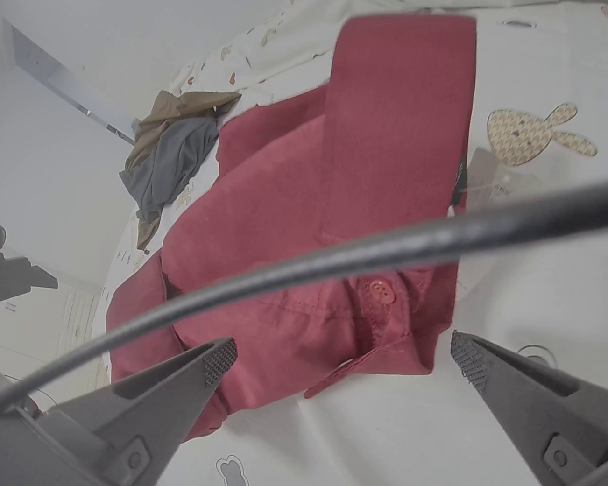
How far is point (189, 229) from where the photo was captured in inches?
7.67

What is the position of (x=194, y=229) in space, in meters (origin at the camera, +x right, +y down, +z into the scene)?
(-0.088, -0.010, 0.191)

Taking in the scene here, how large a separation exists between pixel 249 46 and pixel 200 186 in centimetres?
48.9

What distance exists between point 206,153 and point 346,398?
1.899 feet

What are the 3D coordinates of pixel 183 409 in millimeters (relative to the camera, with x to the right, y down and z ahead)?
(-40, 53, 67)

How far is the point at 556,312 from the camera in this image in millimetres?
86

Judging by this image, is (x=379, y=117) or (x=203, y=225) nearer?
(x=379, y=117)

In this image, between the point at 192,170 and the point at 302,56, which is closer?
the point at 302,56

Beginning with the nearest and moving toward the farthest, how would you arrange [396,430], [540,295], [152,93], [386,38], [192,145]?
[386,38] → [540,295] → [396,430] → [192,145] → [152,93]

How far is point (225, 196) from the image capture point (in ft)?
0.537

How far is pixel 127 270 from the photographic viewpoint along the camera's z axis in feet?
2.275

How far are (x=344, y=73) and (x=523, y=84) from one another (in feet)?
0.647

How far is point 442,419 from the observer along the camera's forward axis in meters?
0.109

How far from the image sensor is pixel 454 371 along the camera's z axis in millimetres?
115

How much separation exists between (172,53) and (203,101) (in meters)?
0.982

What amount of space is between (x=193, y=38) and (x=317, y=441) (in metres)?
1.549

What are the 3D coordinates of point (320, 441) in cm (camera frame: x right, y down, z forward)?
(0.7, 14.5, 15.1)

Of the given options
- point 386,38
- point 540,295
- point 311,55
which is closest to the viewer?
point 386,38

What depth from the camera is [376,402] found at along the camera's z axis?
0.453 ft

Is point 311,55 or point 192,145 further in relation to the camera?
point 192,145

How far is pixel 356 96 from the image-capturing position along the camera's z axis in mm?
74

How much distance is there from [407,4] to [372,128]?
1.312ft

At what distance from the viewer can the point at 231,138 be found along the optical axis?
17.5cm
